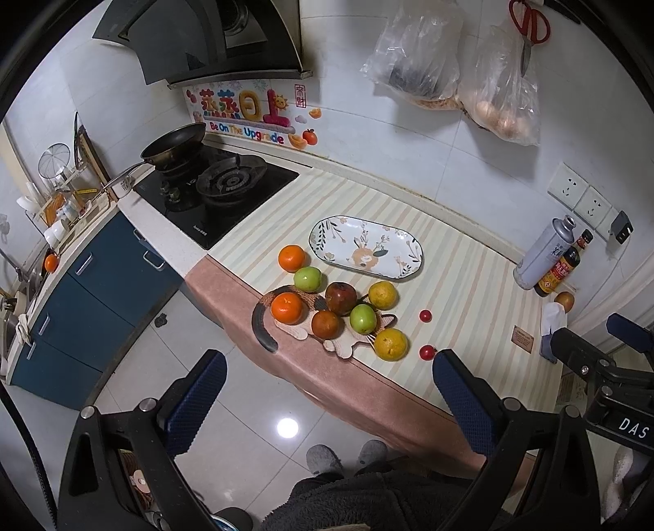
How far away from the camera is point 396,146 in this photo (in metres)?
0.61

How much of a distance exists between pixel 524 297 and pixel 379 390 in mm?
483

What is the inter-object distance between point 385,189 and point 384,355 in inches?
20.17

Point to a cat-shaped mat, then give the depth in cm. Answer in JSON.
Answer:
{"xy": [259, 327], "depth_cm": 51.4}

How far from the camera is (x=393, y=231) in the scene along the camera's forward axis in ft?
2.06

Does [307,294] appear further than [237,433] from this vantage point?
No

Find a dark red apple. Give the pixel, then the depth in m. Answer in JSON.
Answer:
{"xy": [340, 297], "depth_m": 0.487}

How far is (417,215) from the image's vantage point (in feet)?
2.28

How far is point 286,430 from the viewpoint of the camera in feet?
3.44

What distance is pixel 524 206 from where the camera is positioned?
481mm

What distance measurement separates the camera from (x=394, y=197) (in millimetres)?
733

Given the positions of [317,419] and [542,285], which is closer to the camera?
[542,285]

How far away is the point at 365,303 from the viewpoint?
544 millimetres

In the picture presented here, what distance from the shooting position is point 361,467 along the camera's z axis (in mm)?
898

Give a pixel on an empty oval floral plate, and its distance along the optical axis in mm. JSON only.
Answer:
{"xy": [366, 247], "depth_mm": 620}

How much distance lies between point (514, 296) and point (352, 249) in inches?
18.28

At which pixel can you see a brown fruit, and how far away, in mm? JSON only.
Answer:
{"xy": [326, 324], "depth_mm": 467}

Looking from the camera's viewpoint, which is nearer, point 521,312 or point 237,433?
point 521,312

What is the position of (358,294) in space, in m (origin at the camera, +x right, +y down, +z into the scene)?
(0.067, 0.038, 0.556)

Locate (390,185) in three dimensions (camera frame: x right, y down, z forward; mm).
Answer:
(187, -278, 708)

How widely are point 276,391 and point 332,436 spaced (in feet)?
1.17
